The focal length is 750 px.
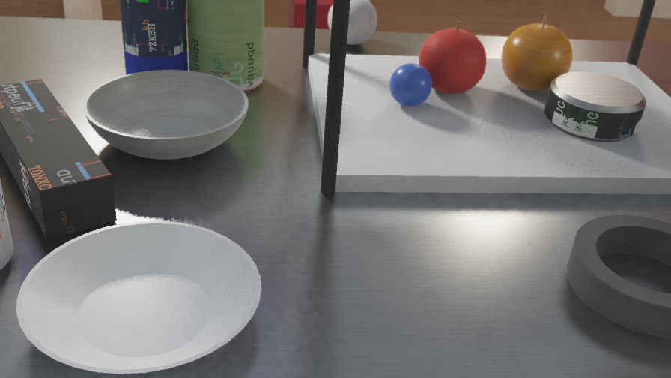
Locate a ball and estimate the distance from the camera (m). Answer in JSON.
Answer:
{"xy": [410, 85], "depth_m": 0.681}

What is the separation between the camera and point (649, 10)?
809mm

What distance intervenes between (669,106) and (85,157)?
21.81 inches

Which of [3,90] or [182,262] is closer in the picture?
[182,262]

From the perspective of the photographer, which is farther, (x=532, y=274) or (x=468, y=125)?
(x=468, y=125)

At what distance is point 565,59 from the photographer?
2.375 feet

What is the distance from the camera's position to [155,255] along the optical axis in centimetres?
49.7

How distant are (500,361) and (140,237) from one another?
0.801 ft

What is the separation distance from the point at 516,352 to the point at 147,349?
21.9cm

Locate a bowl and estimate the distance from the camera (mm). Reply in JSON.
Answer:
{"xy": [165, 112], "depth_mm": 681}

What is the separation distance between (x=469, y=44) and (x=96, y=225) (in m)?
0.376

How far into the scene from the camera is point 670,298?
47.1 centimetres

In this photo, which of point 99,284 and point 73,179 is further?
point 73,179

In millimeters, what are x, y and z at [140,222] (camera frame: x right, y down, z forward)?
(-131, 22, 505)

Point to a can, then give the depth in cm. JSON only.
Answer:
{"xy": [594, 106], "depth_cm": 65.4}

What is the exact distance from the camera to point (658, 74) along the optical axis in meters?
0.863

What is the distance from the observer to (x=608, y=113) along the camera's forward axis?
2.139 feet

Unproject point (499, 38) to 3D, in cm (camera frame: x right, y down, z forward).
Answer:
(20.2, -18.6, 93.0)

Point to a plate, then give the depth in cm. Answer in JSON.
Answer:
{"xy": [138, 297], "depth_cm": 46.9}

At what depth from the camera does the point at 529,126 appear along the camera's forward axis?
2.258ft

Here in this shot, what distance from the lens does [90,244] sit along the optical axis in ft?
1.598
